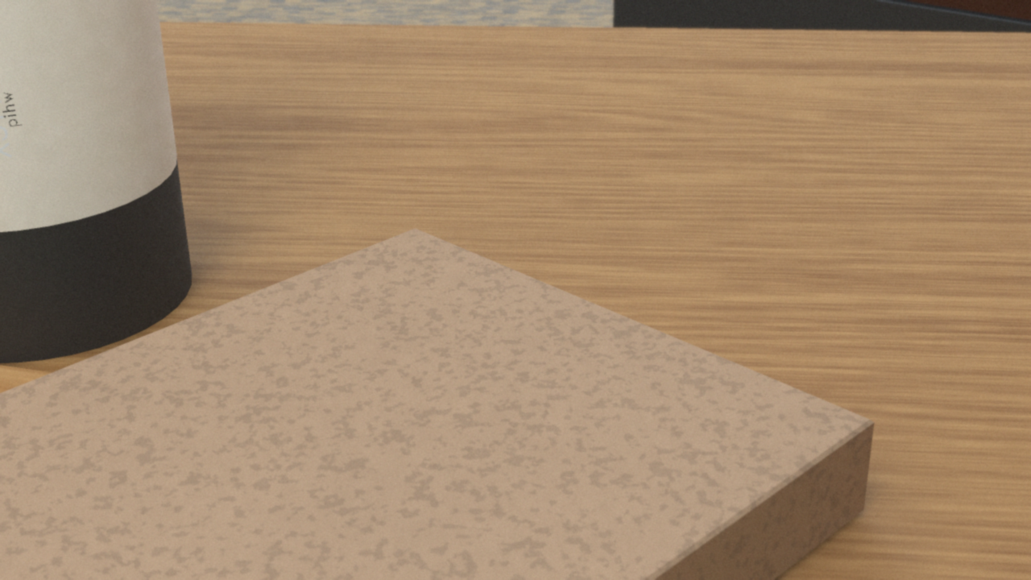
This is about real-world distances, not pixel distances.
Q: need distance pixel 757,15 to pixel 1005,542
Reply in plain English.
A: About 1.049 m apart.
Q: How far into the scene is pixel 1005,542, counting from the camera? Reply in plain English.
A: 0.311 m or so.
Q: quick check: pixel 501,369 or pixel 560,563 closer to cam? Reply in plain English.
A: pixel 560,563
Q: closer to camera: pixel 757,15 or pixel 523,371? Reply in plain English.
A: Closer: pixel 523,371
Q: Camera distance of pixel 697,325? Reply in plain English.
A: About 0.405 m.
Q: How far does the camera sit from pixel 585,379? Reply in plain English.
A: Depth: 0.327 m.
